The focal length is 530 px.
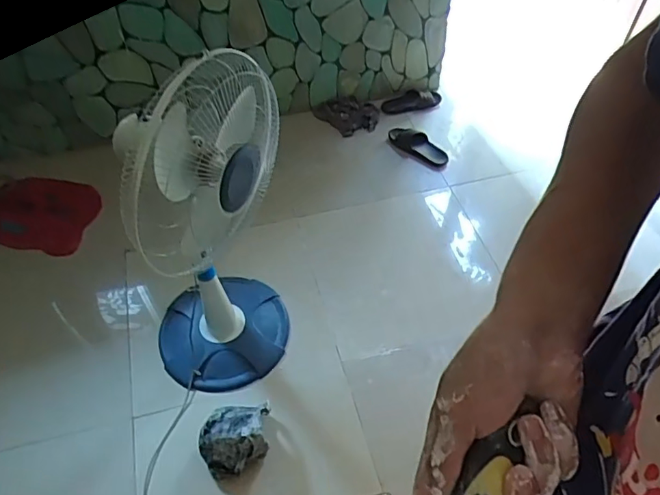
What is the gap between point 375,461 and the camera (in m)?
1.430

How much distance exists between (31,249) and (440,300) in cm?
137.4

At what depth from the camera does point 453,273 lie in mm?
1882

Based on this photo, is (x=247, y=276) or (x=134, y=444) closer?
(x=134, y=444)

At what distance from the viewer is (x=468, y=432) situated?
304 mm

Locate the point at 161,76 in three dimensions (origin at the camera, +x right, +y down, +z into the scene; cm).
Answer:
(-58.4, -59.2, 184.7)

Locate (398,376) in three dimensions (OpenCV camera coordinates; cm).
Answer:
(20.2, 38.0, 157.3)

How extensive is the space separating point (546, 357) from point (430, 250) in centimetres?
156.2

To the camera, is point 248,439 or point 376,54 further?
point 376,54

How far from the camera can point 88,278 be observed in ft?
6.212

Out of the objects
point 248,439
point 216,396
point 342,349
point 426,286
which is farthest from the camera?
point 426,286

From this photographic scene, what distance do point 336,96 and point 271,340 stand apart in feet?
3.652

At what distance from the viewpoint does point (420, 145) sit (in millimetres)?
2168

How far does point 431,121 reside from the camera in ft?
7.810

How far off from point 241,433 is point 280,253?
0.663 m

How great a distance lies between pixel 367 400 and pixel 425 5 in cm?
154.4

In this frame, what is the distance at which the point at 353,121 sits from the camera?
2.259 meters

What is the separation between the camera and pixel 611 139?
0.367 meters

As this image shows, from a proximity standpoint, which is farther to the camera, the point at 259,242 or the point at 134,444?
the point at 259,242

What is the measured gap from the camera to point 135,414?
148.4 cm

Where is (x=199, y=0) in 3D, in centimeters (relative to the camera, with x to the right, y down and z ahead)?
(-40.4, -76.5, 165.3)

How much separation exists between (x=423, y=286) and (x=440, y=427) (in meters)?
1.551

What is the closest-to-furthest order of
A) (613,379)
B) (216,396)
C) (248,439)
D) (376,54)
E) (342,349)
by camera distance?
(613,379) < (248,439) < (216,396) < (342,349) < (376,54)
